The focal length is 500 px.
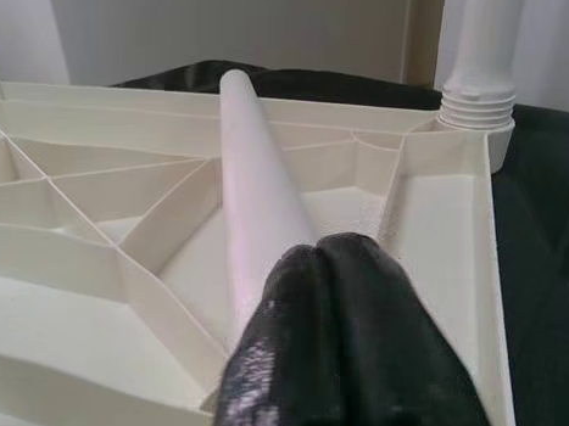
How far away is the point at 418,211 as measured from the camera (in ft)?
0.895

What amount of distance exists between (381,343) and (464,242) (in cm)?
20.3

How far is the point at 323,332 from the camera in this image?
0.216 feet

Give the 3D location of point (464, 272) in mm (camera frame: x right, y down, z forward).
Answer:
(86, 28, 232)

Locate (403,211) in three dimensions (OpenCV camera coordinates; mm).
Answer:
(67, -1, 273)

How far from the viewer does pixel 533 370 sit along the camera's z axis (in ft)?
0.574

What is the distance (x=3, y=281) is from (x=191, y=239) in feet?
0.296

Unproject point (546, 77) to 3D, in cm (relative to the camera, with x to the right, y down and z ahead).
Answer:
(24.6, -12.7, 45.8)

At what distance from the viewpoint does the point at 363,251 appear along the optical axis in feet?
0.266

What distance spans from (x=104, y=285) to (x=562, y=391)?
180 millimetres

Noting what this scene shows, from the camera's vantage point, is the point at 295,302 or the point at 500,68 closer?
the point at 295,302

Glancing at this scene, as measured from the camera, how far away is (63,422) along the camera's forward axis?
0.150 m

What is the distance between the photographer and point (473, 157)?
12.21 inches

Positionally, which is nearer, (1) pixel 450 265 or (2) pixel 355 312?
(2) pixel 355 312

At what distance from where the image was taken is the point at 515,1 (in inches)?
11.25

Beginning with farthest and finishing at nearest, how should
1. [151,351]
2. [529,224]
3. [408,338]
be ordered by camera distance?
[529,224] → [151,351] → [408,338]

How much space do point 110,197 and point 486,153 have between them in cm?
21.9

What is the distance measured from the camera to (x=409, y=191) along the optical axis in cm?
29.3

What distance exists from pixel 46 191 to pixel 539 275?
25.2cm

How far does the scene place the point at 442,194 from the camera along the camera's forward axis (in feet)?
0.953

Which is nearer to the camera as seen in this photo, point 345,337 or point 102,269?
point 345,337

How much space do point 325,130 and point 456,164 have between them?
0.087m

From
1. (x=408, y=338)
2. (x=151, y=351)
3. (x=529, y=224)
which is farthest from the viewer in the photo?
(x=529, y=224)
